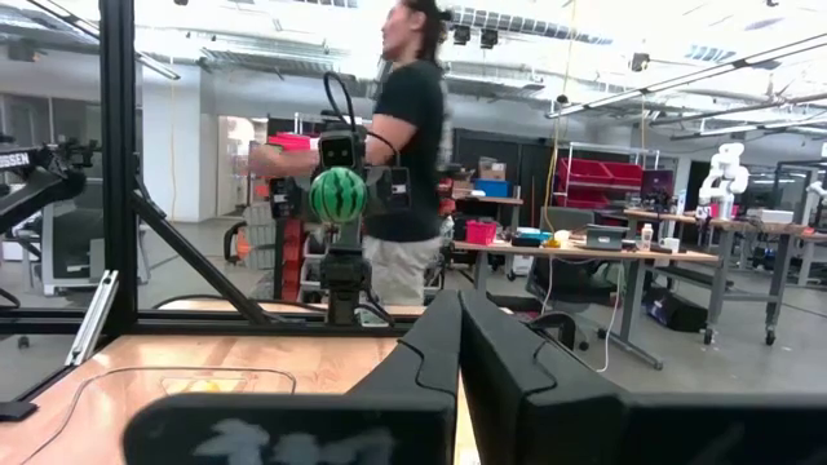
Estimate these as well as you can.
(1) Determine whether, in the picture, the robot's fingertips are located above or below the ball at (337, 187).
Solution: Below.
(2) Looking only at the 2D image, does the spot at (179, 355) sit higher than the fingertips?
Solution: No.
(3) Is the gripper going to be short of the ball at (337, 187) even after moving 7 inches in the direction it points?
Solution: Yes.
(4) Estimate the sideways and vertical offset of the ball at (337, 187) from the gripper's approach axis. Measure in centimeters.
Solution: left 9.4 / down 5.4
